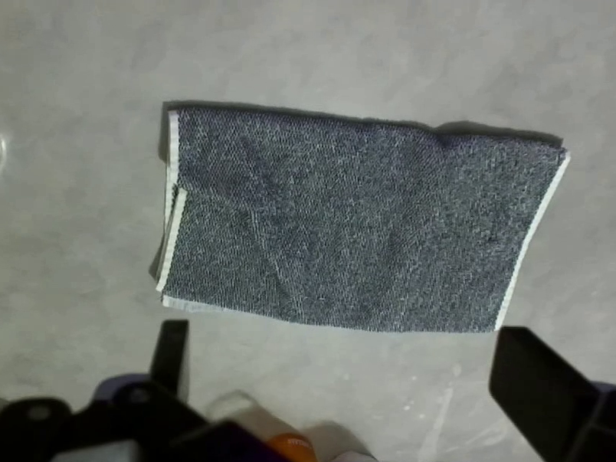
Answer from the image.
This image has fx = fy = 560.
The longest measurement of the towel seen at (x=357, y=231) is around 42 cm.
